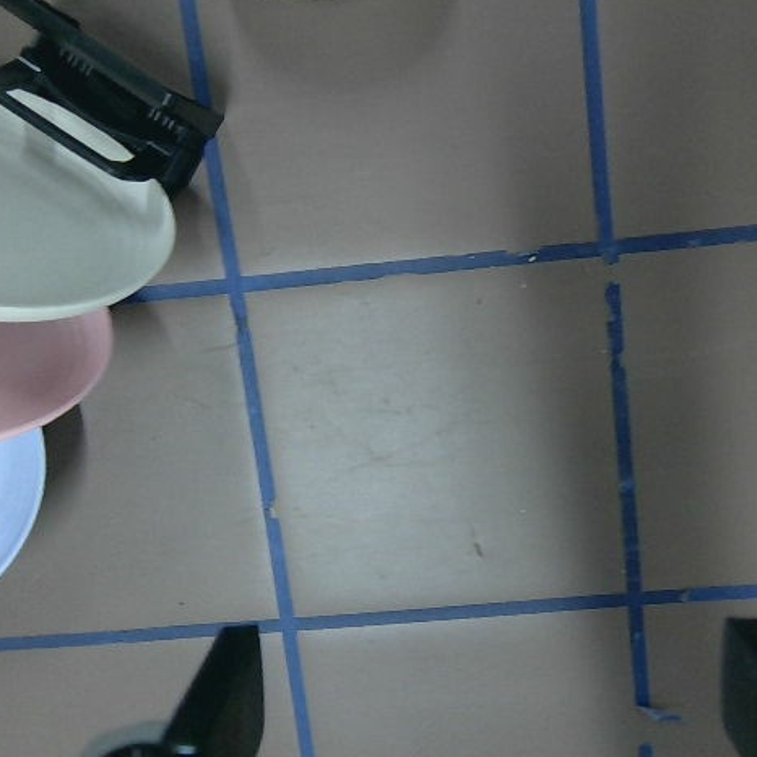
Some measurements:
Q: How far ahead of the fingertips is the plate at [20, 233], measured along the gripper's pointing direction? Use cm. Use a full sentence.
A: Along the tool axis, the plate at [20, 233] sits beyond the tool tip by 25.0 centimeters.
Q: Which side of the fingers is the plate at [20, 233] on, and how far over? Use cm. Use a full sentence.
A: The side-to-side move that centers the gripper on the plate at [20, 233] is 23.0 centimeters left.
